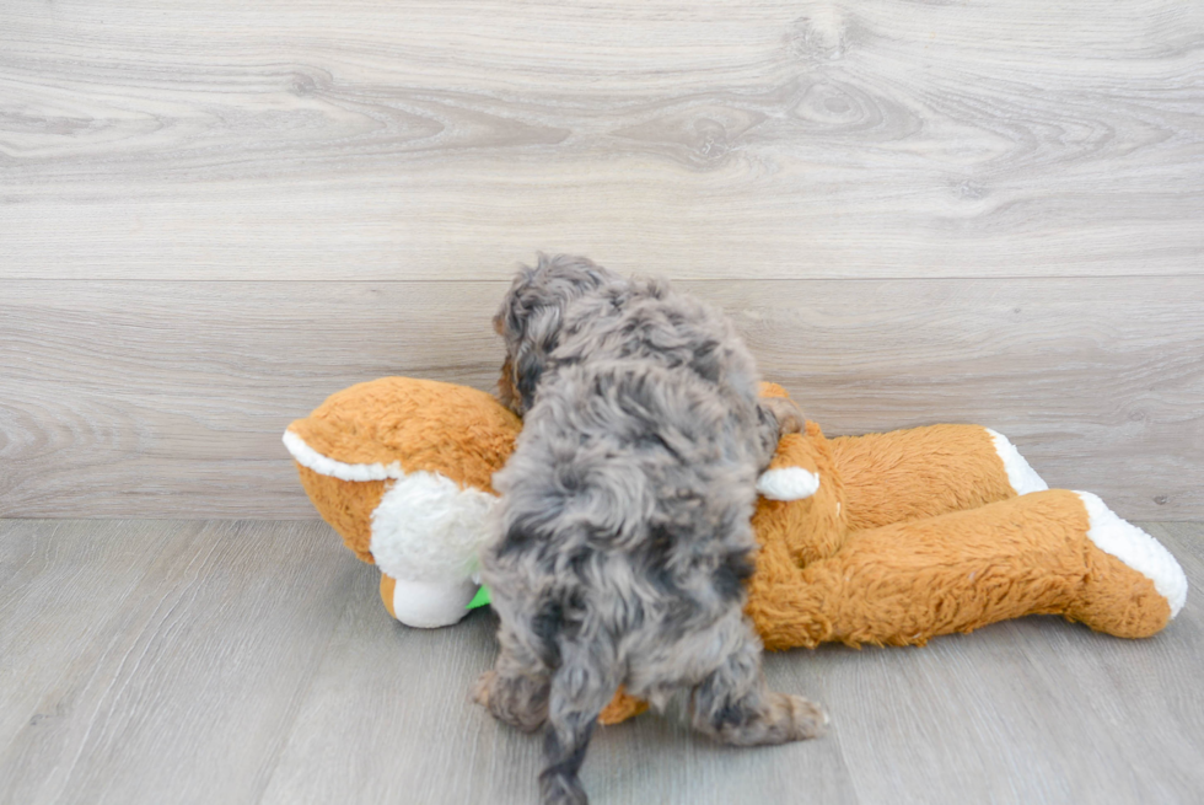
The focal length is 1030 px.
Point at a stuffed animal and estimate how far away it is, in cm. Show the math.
Location: (812, 525)
Edges: (302, 476), (1181, 574)
Span in the image = sqrt((1181 - 302)^2 + (574 - 476)^2) = 884 px
Actual span ≈ 58.0 cm
Distance = focal length * actual span / span in the image = 1030 * 58.0 / 884 = 67.6 cm
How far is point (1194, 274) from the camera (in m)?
0.768
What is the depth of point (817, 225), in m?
0.755
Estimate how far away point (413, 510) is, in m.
0.653
